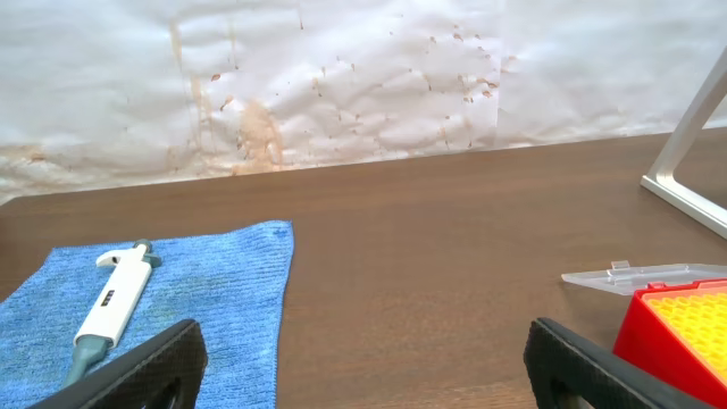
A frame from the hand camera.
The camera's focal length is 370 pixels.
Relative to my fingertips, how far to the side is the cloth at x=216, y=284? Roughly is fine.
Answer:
155mm to the left.
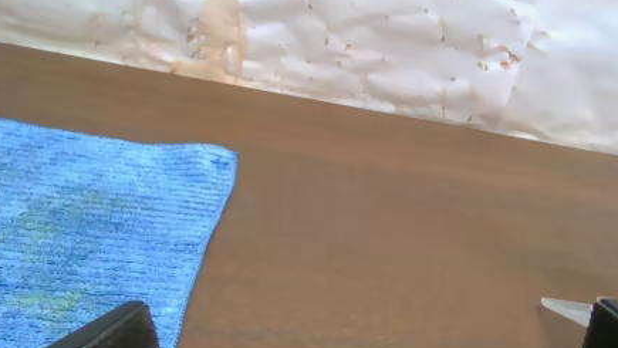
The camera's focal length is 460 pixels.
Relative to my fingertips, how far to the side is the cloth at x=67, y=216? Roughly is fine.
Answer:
224mm to the left.
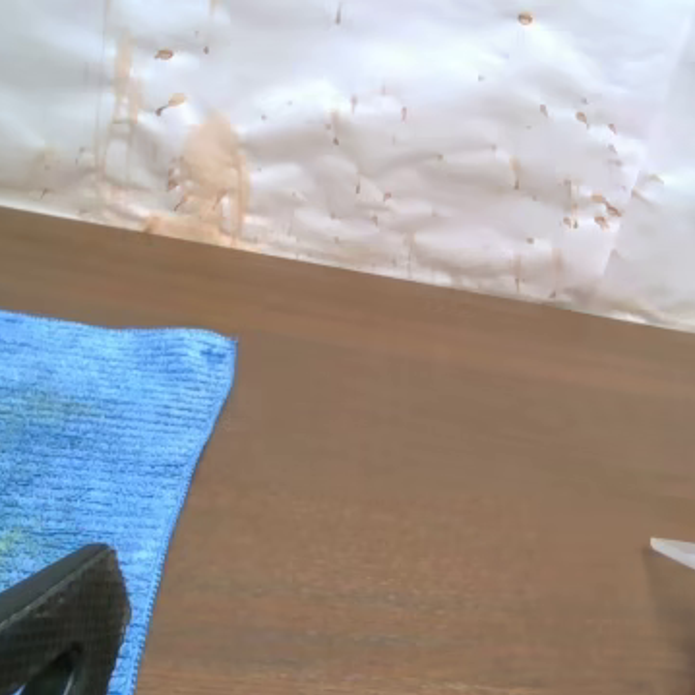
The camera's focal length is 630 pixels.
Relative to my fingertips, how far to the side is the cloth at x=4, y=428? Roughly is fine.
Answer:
224mm to the left.
